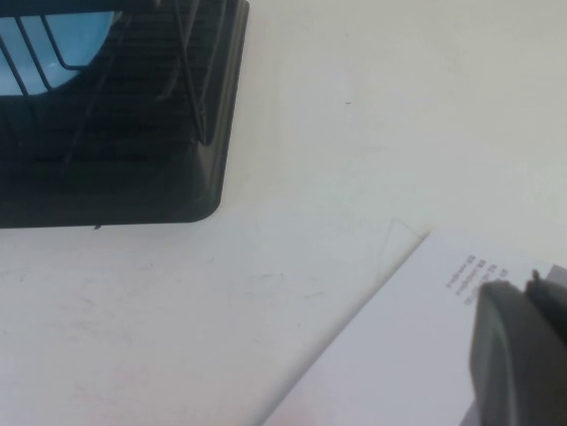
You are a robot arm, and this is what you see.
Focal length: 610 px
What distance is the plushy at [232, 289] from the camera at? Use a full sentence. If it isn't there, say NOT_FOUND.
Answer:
NOT_FOUND
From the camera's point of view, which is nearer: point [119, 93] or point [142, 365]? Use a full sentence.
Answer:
Depth-wise, of point [119, 93] and point [142, 365], the nearer is point [142, 365].
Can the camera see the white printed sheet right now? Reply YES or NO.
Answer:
YES
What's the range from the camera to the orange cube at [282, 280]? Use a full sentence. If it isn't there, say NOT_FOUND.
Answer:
NOT_FOUND
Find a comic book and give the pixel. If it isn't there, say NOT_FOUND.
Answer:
NOT_FOUND
